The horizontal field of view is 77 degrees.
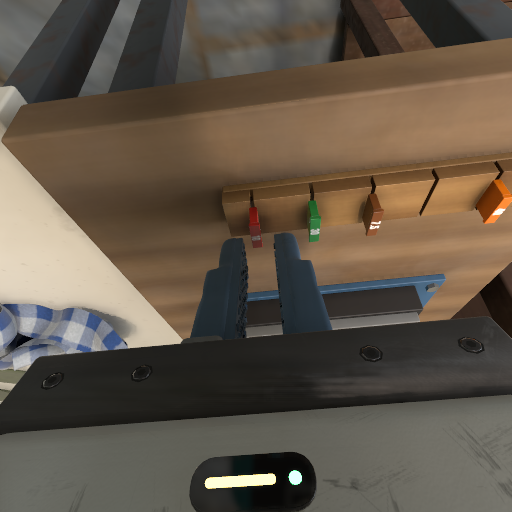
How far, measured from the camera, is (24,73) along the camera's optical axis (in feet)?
0.738

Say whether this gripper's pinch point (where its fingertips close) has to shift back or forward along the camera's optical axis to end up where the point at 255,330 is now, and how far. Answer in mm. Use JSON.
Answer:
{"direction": "forward", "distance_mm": 97}

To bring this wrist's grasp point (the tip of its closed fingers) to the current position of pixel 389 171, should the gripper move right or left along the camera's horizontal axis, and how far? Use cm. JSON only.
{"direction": "right", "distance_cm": 6.4}

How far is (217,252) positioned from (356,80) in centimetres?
13.0

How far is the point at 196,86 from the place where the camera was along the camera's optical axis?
145 mm

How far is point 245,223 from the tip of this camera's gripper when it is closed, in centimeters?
2.0

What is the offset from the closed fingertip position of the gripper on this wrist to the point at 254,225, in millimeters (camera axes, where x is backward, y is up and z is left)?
(8, 13, 3)

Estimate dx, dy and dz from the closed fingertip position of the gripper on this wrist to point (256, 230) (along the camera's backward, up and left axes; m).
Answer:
(0.005, 0.011, 0.002)

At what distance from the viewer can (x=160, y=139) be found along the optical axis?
142 millimetres

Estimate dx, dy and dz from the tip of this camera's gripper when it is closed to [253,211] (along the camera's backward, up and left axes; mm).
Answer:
(3, 21, 4)

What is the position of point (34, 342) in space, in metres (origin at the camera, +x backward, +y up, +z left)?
(-0.308, -0.083, 0.214)

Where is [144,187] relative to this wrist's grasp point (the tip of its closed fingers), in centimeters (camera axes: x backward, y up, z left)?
(-0.1, 3.4, 6.0)

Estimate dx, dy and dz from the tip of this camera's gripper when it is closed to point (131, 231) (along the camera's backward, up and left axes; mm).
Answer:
(-31, 13, 78)

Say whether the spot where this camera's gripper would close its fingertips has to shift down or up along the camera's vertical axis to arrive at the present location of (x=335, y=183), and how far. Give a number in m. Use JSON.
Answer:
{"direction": "up", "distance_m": 0.034}

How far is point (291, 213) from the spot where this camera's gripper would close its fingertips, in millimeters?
27

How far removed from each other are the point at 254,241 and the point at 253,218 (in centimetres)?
1.4

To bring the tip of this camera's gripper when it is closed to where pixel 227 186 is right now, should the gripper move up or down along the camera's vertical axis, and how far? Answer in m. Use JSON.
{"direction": "up", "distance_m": 0.034}

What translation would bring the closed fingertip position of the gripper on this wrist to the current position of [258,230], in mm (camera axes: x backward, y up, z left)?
(5, 11, 1)

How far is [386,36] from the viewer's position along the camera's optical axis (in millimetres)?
609

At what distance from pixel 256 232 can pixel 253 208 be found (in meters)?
0.013
